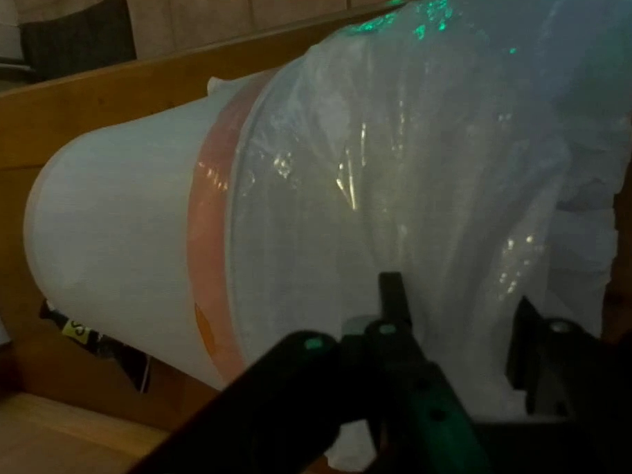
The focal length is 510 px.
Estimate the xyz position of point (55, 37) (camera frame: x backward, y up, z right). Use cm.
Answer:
(-194.7, 72.9, -94.5)

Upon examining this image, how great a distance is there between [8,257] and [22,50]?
5.587 ft

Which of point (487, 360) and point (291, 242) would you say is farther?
point (291, 242)

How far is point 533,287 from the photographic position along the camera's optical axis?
0.143 meters

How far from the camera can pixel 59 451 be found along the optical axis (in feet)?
1.931

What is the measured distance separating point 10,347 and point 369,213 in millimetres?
738

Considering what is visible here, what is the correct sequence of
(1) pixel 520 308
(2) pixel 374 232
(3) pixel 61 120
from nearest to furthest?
(1) pixel 520 308
(2) pixel 374 232
(3) pixel 61 120

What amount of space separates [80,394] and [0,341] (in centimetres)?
15.8

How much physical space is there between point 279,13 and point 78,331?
1.135 meters

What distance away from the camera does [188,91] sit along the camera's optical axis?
0.454m

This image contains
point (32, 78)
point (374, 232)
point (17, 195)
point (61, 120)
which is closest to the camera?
point (374, 232)

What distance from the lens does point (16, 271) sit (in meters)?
0.684

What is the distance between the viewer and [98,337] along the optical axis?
21.13 inches

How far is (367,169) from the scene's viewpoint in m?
0.168

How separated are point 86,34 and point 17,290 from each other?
1455 mm

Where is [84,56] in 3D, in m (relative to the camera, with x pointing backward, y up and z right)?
(-1.882, 0.641, -0.818)

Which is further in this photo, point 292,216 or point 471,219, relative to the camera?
point 292,216

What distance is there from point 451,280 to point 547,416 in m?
0.051

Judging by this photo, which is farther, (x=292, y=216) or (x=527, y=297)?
(x=292, y=216)

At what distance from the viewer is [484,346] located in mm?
150

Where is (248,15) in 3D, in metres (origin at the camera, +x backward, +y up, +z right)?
(-1.476, 0.632, -0.189)

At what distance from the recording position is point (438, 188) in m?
0.155

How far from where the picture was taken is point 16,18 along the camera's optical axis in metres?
2.037
